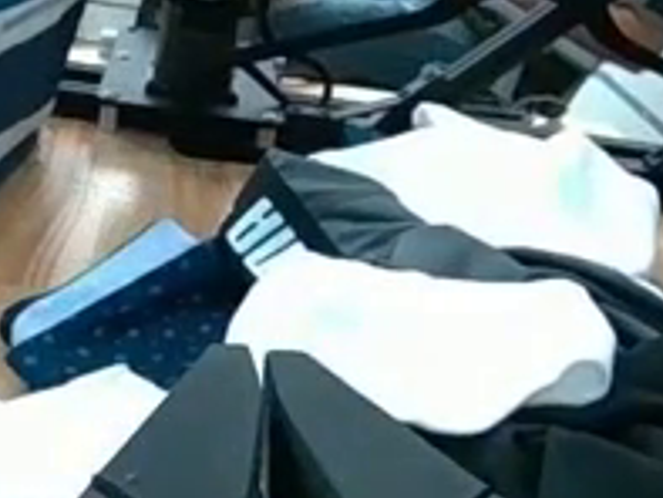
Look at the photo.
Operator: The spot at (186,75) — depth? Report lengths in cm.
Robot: Looks like 74.2 centimetres.
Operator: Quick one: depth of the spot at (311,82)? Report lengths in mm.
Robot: I'd estimate 856 millimetres.
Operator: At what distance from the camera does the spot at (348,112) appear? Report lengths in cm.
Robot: Its depth is about 79.5 centimetres.
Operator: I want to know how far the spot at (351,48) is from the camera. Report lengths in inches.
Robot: About 34.9 inches.
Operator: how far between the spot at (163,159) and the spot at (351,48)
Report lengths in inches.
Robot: I'd say 9.1 inches.
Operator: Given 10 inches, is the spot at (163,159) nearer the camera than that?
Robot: Nope.
